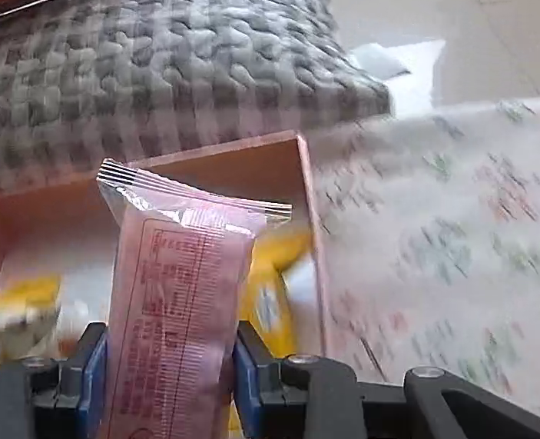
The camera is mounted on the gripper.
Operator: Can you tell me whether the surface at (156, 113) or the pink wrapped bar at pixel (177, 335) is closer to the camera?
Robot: The pink wrapped bar at pixel (177, 335) is closer.
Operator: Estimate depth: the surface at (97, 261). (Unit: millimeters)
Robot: It's roughly 397 mm from the lens.
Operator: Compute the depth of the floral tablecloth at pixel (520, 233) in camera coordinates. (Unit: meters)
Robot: I'd say 0.354 m.
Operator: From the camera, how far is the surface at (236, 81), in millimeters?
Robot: Roughly 414 mm from the viewpoint.
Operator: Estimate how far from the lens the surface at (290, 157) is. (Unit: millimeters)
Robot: Somewhere near 379 mm.
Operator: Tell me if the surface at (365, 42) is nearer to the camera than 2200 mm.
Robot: yes
